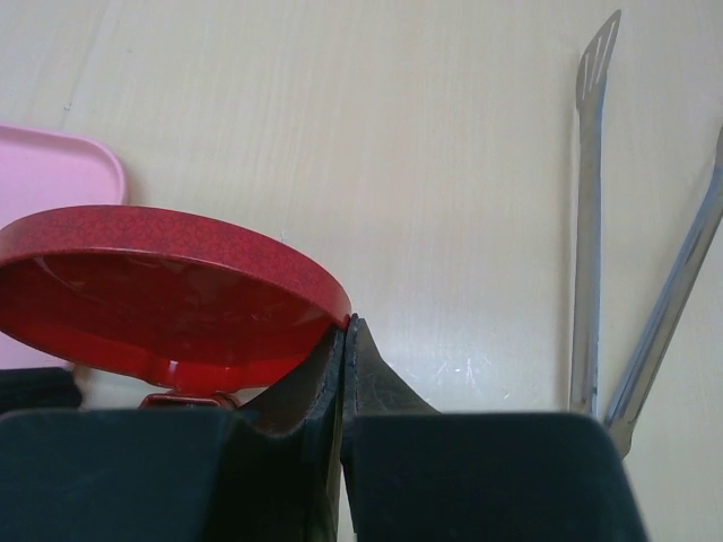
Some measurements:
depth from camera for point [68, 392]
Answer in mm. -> 162
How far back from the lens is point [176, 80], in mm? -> 270
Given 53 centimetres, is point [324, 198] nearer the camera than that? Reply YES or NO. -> YES
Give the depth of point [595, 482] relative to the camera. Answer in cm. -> 3
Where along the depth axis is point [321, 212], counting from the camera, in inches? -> 10
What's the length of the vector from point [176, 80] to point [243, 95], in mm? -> 41
